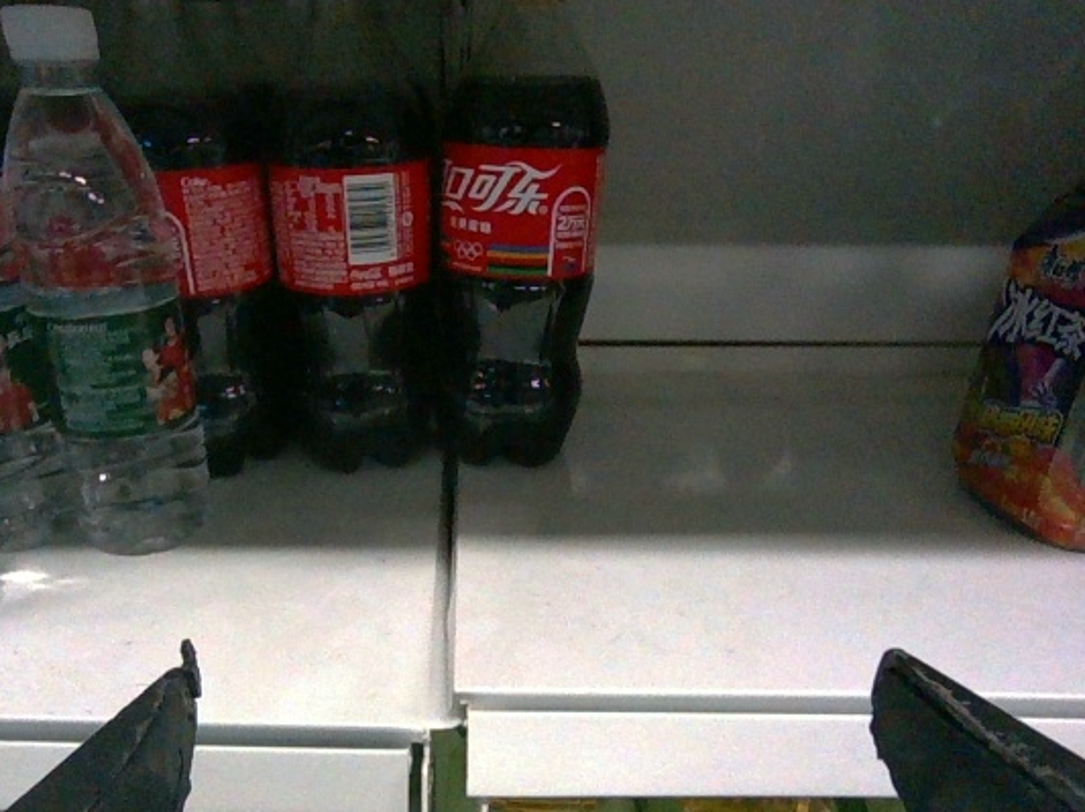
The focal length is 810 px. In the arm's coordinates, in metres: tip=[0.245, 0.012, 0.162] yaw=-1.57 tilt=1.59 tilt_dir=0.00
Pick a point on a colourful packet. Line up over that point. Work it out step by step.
Colourful packet: pixel (1029, 387)
Where the gripper would land: below the picture
Gap right in the picture ≈ 0.247 m
Gap up in the picture ≈ 0.272 m
Picture right, in the arm's axes = (cos(yaw), sin(yaw)) = (cos(-1.57), sin(-1.57)) = (0.001, -1.000)
Picture up, in the arm's axes = (-sin(yaw), cos(yaw)) = (1.000, 0.001)
Move = gap right × picture right + gap up × picture up = 0.247 × (0.001, -1.000) + 0.272 × (1.000, 0.001) = (0.272, -0.247) m
Goal = tip + move = (0.245, 0.012) + (0.272, -0.247) = (0.517, -0.235) m
Distance to move = √(0.272² + (-0.247)²) = 0.367 m
Lined up before the move (within 0.02 m)? 0.367 ≥ 0.02, so no
